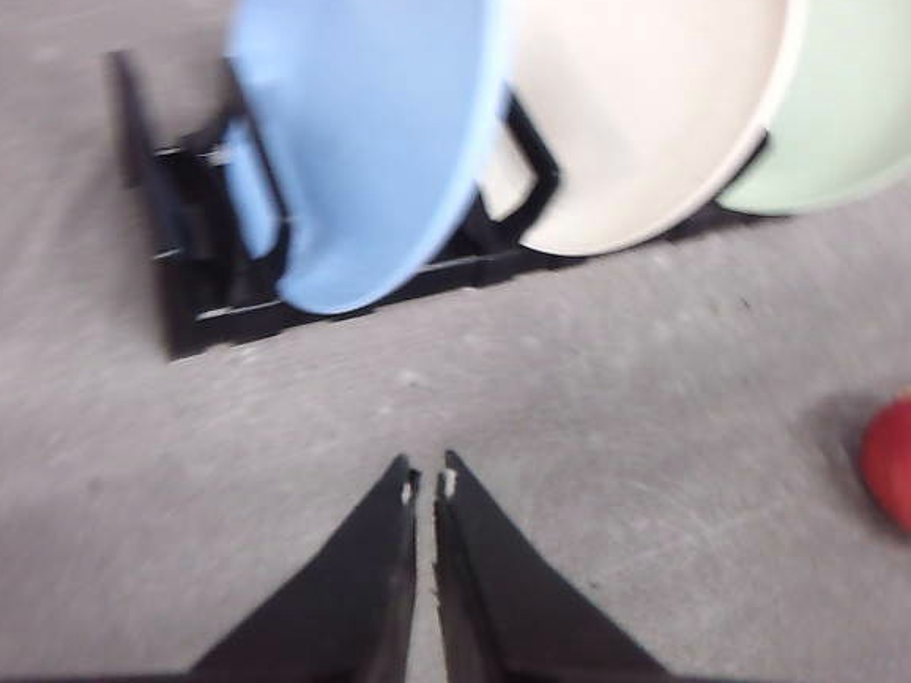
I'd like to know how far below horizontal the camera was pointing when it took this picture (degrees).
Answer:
56
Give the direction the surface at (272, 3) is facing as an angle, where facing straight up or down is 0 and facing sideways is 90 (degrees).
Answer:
63
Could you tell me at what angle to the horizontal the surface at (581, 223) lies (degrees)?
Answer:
40
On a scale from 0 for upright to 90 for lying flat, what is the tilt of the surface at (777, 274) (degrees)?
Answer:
90
